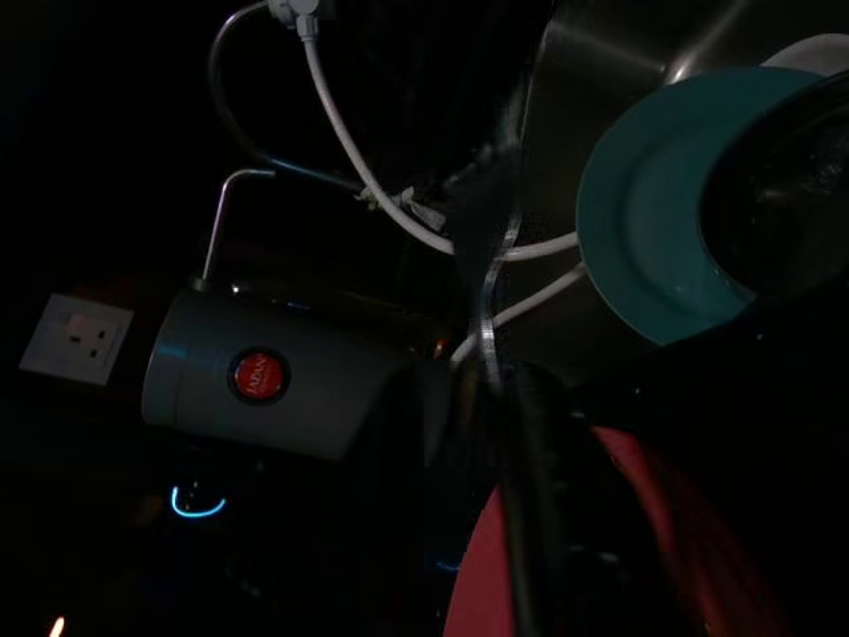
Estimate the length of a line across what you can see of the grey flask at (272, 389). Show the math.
Physical size ≈ 11.4 cm
Edges: (259, 445), (292, 314)
Size in pixels = √((292 − 259)² + (445 − 314)²) = 135 px
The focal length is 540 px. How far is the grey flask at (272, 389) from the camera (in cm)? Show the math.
Distance = focal length × physical size / size in pixels = 540 × 11.4 / 135 = 45.6 cm
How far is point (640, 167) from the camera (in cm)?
35.8
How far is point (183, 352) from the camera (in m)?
0.42
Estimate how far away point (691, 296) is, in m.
0.34
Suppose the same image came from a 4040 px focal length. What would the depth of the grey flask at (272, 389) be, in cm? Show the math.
Distance = focal length × physical size / size in pixels = 4040 × 11.4 / 135 = 341.2 cm
